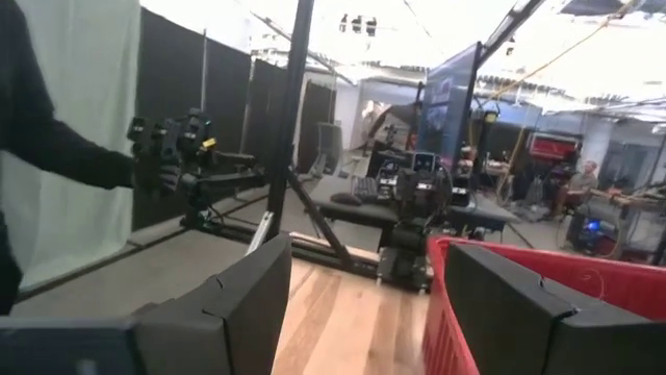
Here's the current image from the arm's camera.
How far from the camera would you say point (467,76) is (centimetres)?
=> 106.6
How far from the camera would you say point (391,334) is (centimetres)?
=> 64.6
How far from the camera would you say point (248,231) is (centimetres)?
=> 97.6
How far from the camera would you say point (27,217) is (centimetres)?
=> 187.8
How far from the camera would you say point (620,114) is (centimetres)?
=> 471.2
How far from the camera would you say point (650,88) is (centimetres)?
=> 448.7
